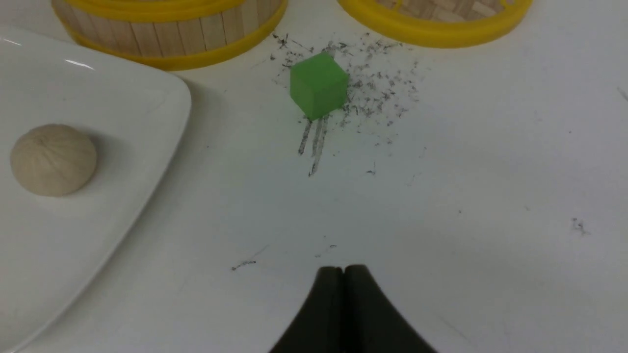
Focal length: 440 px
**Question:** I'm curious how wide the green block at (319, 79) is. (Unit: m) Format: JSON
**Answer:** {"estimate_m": 0.049}

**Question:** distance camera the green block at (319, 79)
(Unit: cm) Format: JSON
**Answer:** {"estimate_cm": 34.6}

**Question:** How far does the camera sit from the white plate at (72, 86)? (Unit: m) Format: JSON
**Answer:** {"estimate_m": 0.367}

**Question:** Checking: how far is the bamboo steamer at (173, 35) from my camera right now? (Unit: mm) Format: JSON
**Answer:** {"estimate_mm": 358}

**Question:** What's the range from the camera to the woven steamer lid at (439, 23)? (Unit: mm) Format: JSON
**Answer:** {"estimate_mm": 411}

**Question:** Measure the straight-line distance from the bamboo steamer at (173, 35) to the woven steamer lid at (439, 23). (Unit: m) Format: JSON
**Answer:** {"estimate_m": 0.235}

